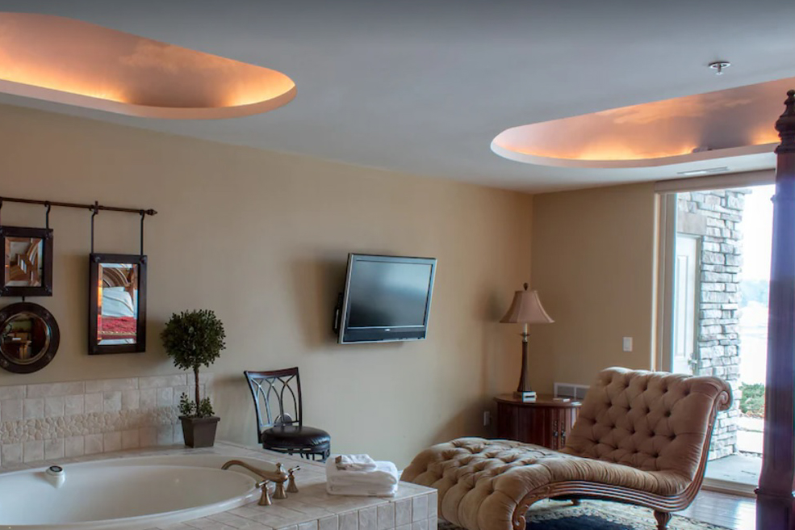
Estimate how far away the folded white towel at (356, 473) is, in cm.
335.4
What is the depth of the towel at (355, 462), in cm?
344.5
